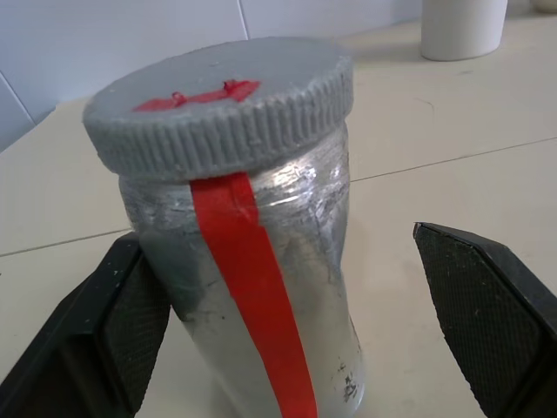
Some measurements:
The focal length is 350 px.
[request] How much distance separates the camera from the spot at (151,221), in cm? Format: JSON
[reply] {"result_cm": 6.3}
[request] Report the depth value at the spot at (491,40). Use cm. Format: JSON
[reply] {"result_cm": 37.4}
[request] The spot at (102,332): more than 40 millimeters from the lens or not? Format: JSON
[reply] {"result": true}
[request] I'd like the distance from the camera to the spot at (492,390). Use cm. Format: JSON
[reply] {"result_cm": 6.7}
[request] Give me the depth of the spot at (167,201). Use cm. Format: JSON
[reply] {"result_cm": 6.1}
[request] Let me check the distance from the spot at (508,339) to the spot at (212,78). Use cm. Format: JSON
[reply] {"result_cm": 7.4}
